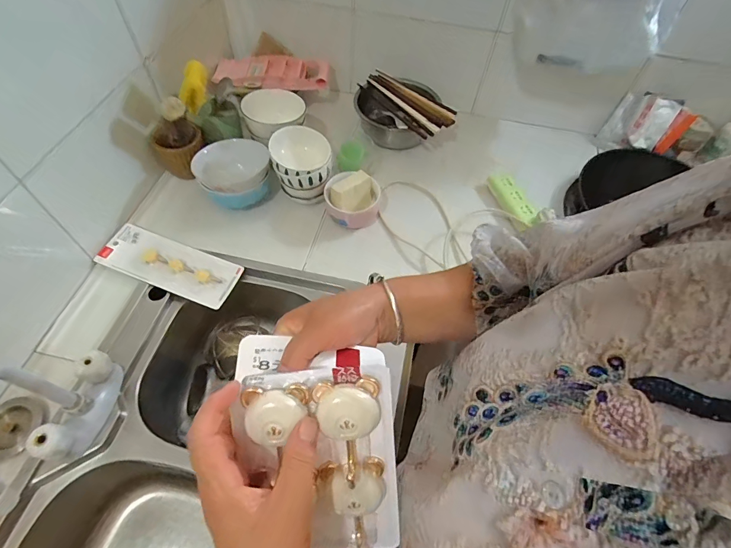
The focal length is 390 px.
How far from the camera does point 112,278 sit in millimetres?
733

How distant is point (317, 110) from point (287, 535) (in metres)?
0.976

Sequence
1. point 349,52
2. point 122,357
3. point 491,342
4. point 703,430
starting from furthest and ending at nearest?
1. point 349,52
2. point 122,357
3. point 491,342
4. point 703,430

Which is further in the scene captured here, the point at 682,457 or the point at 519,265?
the point at 519,265

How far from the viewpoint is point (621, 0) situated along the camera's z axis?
67.1 centimetres

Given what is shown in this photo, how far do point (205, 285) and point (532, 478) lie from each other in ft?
2.047

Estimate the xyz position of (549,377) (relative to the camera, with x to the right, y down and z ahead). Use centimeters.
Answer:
(10.9, 6.1, 23.1)

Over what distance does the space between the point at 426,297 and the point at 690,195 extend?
20.4 cm

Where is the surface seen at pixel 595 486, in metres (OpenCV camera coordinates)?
(0.108, 0.100, 0.183)

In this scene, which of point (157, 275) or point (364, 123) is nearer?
point (157, 275)

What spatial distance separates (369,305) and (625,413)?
0.196m

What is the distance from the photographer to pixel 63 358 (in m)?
0.633

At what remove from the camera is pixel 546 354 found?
9.65 inches

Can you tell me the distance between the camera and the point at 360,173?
0.784 metres

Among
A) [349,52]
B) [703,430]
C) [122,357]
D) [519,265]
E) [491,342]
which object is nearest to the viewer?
[703,430]

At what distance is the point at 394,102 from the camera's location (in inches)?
36.06

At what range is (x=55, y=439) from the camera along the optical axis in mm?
507

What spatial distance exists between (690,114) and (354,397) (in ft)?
3.333

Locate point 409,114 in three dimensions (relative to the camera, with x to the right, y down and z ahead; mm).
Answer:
(99, -364, 892)

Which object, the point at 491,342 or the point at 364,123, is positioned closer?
the point at 491,342

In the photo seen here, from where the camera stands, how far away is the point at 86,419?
55.0 cm

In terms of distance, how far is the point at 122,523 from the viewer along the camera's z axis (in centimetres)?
64.9

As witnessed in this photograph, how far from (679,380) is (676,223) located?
0.090m
